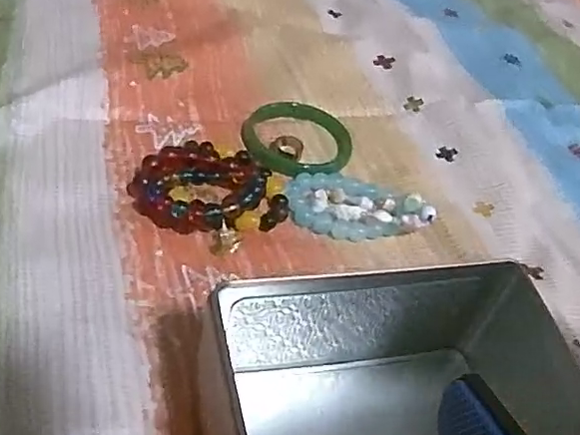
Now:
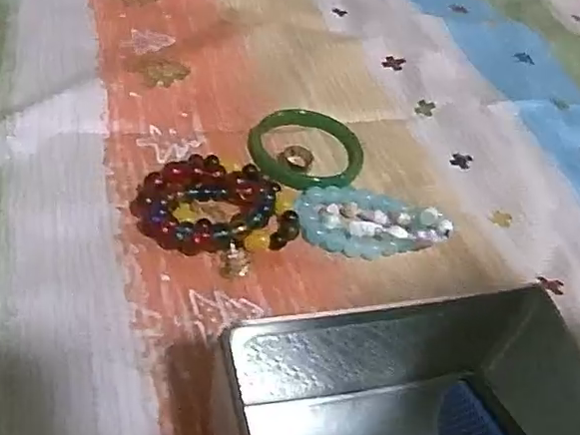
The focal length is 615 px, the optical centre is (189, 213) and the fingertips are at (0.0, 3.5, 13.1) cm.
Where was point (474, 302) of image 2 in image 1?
[451, 276]
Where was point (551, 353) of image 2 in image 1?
[529, 331]
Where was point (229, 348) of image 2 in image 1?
[217, 307]
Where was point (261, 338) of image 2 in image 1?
[247, 301]
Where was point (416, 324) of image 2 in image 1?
[396, 295]
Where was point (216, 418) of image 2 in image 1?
[203, 376]
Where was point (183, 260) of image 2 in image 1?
[176, 238]
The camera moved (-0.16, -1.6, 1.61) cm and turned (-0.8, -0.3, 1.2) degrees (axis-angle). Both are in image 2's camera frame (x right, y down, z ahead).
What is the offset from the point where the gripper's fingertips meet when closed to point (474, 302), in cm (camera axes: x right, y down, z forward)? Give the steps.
In image 1: (451, 276)
Lens distortion: too large to triangulate
Estimated depth ≈ 22.6 cm
Right of the camera ≈ 11.4 cm
Down from the camera ≈ 3.6 cm
Offset = (right, down, depth) - fingertips = (11.4, 3.6, 22.6) - (0.0, 3.5, 13.1) = (11.4, 0.1, 9.5) cm
Is that point where the fingertips would close? no
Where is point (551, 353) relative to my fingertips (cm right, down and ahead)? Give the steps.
In image 1: (529, 331)
Lens distortion: too large to triangulate
Estimated depth ≈ 21.7 cm
Right of the camera ≈ 14.9 cm
Down from the camera ≈ 5.8 cm
Offset = (right, down, depth) - fingertips = (14.9, 5.8, 21.7) - (0.0, 3.5, 13.1) = (14.9, 2.3, 8.6) cm
Is that point where the fingertips would close? no
